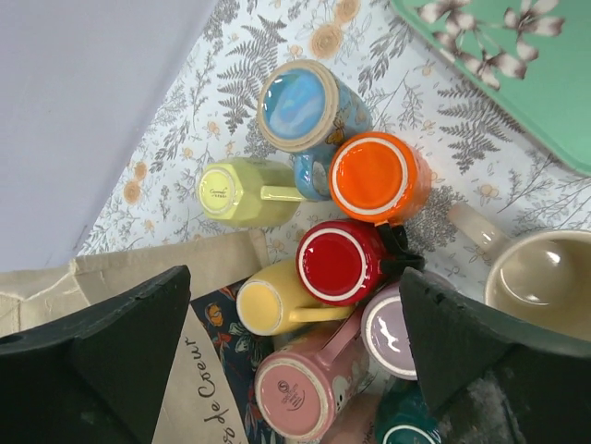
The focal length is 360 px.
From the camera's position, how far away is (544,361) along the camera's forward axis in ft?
0.198

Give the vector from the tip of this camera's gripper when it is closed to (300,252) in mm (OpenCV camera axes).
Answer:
(6, 8, 211)

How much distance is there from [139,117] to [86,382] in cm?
56.7

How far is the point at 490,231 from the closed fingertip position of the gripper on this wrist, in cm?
17.1

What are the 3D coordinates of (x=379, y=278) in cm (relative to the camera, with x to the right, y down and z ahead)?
(7.8, 5.0, 33.9)

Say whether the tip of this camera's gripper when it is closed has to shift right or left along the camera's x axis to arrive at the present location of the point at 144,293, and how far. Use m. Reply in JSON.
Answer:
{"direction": "left", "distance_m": 0.044}

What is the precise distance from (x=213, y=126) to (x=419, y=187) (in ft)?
1.029

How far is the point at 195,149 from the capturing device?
0.529m

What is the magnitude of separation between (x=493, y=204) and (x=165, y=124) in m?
0.465

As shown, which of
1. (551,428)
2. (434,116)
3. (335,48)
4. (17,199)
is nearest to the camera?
(551,428)

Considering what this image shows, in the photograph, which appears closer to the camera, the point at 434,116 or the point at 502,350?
the point at 502,350

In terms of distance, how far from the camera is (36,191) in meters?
0.526

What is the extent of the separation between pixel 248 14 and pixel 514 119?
0.355 m

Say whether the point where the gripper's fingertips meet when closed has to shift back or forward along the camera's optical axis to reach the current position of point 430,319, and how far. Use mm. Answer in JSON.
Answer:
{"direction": "back", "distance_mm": 37}

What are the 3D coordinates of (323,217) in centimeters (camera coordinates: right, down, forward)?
(3.3, -0.9, 44.0)

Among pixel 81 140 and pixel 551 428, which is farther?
pixel 81 140

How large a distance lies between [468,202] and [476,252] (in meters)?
0.052

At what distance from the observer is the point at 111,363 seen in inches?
3.42

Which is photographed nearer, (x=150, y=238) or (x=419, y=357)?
(x=419, y=357)

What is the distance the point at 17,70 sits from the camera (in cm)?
40.1

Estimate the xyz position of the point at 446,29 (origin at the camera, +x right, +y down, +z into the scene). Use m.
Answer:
(0.153, -0.200, 0.365)

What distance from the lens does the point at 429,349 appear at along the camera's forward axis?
0.371 feet

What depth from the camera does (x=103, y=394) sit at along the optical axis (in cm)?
8.3

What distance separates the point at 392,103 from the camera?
0.396m

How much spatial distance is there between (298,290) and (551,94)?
11.84 inches

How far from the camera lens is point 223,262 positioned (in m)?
0.407

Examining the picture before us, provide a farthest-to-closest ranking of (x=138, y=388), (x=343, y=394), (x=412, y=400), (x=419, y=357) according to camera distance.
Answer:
(x=343, y=394)
(x=412, y=400)
(x=419, y=357)
(x=138, y=388)
